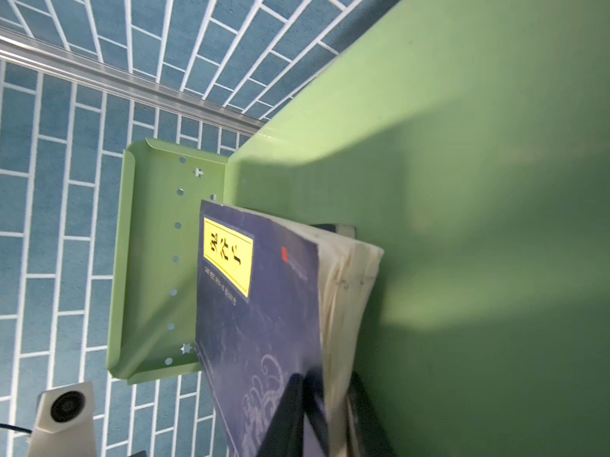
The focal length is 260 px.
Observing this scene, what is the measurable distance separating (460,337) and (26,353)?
65.7cm

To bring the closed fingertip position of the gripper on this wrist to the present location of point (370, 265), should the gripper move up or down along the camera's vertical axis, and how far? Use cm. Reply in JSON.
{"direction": "up", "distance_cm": 4.3}

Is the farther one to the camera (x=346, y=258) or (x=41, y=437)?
(x=41, y=437)

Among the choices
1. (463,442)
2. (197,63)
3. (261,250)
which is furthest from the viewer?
(197,63)

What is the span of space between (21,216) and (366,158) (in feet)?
1.951

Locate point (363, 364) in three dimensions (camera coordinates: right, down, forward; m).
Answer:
(0.022, 0.049, 0.095)

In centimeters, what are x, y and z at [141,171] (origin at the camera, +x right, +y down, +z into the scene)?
(-14.3, -4.7, 24.0)

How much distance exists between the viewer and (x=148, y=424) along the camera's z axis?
0.544 meters

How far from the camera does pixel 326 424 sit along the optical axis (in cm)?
7.4

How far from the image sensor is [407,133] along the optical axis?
0.086 metres

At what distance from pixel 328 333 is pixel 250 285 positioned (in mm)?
62

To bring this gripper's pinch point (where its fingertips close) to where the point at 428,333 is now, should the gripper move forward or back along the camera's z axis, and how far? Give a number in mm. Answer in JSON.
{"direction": "back", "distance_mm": 18}

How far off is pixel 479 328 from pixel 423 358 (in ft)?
0.065

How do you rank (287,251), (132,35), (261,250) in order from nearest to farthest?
(287,251) < (261,250) < (132,35)

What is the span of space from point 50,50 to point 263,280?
0.583 m

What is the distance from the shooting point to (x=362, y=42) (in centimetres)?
10.9

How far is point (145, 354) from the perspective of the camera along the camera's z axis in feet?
0.771

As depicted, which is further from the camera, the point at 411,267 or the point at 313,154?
the point at 313,154

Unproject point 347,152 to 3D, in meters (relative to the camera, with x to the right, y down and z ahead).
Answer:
(0.019, -0.031, 0.112)

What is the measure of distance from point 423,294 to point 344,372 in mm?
33

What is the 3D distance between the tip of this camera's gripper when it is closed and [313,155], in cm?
9.9

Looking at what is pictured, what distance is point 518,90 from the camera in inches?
2.39

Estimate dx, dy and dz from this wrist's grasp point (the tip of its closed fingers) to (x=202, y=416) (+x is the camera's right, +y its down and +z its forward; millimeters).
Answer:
(-241, 354, 506)

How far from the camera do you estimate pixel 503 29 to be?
6.5cm

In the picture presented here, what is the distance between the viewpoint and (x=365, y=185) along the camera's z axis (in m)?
0.101

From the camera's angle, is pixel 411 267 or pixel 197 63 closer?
pixel 411 267

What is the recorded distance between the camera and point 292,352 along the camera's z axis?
89 millimetres
